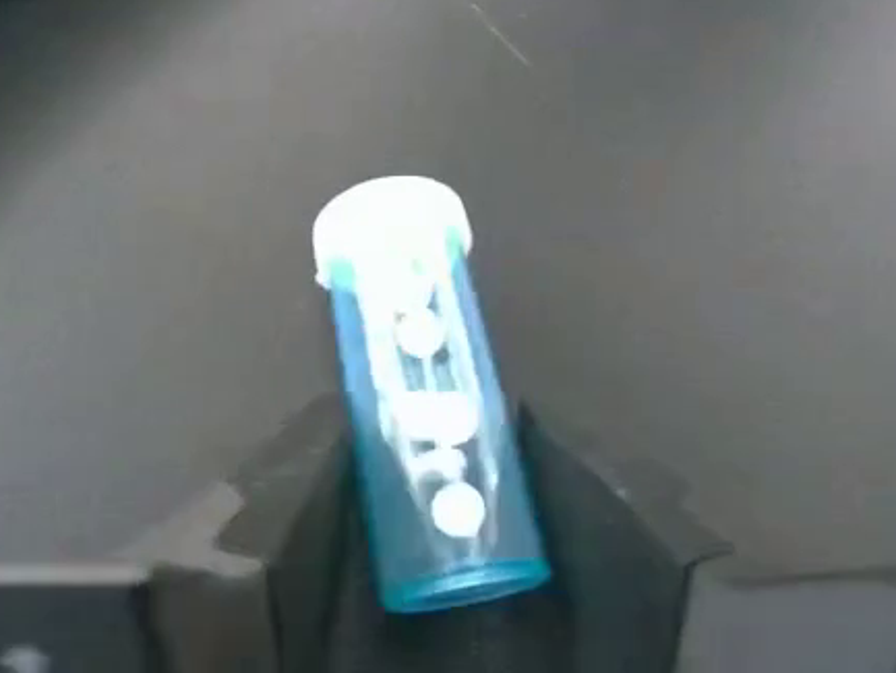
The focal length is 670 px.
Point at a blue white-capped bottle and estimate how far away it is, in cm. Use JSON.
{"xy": [419, 415], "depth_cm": 9.3}
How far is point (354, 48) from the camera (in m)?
0.163
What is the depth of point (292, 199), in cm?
13.6
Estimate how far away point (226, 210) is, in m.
0.135
